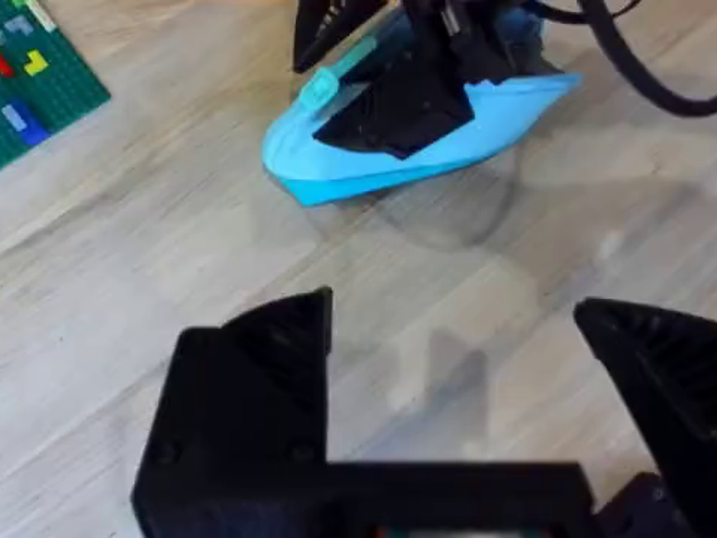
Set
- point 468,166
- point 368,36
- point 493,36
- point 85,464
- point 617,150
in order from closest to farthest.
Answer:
point 493,36 → point 368,36 → point 85,464 → point 468,166 → point 617,150

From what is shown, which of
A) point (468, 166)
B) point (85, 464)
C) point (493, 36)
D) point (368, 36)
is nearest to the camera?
point (493, 36)

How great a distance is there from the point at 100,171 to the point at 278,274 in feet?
0.525

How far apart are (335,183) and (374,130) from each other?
4.44 inches

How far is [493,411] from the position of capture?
16.45 inches

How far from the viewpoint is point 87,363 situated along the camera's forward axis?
0.385 m

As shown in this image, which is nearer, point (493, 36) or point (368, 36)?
point (493, 36)

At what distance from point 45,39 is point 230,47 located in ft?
0.478

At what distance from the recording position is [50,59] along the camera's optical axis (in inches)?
16.69

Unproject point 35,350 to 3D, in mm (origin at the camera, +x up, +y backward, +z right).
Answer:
(-59, -382, -234)

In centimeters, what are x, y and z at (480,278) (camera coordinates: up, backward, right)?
(-0.8, -43.8, 9.7)

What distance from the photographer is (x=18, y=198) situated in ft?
1.322

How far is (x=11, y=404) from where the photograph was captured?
14.69 inches

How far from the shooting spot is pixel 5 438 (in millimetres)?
368

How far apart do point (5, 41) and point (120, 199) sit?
15.9 centimetres

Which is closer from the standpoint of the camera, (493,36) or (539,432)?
(493,36)

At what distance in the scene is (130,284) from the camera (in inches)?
15.78

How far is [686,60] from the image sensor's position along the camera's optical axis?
50.6cm

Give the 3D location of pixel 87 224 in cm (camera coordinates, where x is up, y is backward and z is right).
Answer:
(3.3, -40.6, -20.6)

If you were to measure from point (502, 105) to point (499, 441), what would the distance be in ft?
0.803

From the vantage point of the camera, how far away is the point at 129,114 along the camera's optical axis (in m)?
0.428

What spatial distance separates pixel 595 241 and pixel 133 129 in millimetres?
384

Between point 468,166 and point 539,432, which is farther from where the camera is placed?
point 468,166
